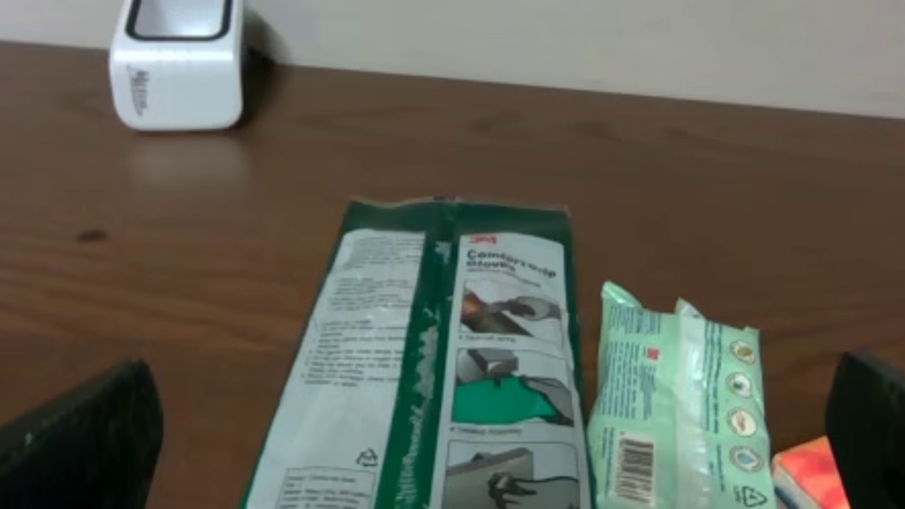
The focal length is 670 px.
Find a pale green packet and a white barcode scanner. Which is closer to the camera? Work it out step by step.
Pale green packet: at (679, 430), depth: about 27.7 cm
White barcode scanner: at (178, 37), depth: about 47.0 cm
Comparison: 27.7 < 47.0
Closer to the camera: pale green packet
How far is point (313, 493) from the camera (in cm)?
24.5
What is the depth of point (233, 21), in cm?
49.3
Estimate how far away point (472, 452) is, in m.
0.26
